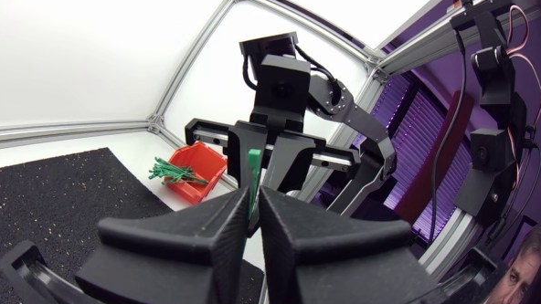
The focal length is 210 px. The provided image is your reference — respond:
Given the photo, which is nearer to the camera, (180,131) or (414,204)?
(180,131)

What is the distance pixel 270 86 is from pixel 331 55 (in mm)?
725

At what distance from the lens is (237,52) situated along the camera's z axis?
0.795m

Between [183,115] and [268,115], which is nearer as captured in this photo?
[268,115]

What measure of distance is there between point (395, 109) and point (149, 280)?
9.296 ft

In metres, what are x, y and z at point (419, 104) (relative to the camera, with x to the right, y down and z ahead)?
(2.031, -0.597, 2.235)

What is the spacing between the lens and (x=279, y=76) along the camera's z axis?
16.3 centimetres

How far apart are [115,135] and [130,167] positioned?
7.42 inches

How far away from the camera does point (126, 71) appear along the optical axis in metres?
0.532

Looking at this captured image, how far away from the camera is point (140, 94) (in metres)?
0.675

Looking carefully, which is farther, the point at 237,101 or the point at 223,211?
the point at 237,101

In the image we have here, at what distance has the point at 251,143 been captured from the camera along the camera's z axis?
0.153 m

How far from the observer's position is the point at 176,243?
36 millimetres

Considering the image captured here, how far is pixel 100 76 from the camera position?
17.06 inches

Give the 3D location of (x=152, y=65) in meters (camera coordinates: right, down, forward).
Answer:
(-0.438, -0.321, 0.633)

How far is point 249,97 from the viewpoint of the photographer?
823 millimetres

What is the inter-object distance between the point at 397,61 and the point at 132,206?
88.9 cm

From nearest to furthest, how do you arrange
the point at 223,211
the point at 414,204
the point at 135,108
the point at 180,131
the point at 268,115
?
the point at 223,211 → the point at 268,115 → the point at 135,108 → the point at 180,131 → the point at 414,204

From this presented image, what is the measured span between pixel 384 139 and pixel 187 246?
46.3 centimetres

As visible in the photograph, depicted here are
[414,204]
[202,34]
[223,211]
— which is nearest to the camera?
[223,211]

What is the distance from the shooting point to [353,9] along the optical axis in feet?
1.667

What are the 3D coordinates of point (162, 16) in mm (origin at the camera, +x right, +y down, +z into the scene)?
(-351, -445, 508)

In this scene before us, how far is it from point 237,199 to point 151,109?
908 millimetres
